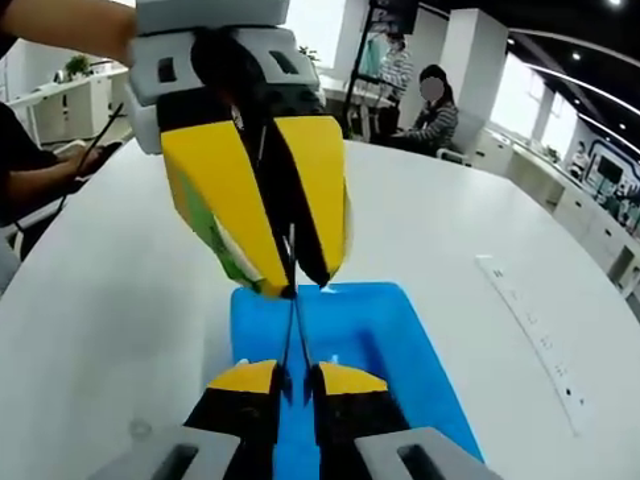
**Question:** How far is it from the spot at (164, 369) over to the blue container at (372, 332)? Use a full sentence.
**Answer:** The distance separating the spot at (164, 369) and the blue container at (372, 332) is roughly 16.0 centimeters.

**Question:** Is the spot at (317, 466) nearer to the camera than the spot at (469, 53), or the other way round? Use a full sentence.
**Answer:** For the spot at (469, 53) versus the spot at (317, 466), closer to the camera is the spot at (317, 466).

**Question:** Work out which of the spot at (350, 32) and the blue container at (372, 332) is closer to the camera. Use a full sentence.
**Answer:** Measured from the camera, the closer of the spot at (350, 32) and the blue container at (372, 332) is the blue container at (372, 332).

